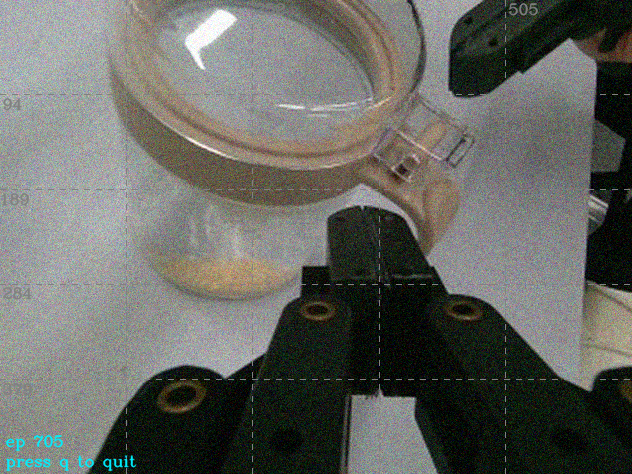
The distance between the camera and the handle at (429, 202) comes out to 0.105 m.
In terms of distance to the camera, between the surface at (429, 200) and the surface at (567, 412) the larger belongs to the surface at (429, 200).
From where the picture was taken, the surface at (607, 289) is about 0.271 m away.
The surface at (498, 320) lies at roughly 0.071 m from the camera.
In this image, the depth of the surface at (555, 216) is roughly 0.253 m.
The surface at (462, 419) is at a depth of 0.069 m.
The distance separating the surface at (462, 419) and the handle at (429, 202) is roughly 0.053 m.
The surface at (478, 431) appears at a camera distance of 0.056 m.
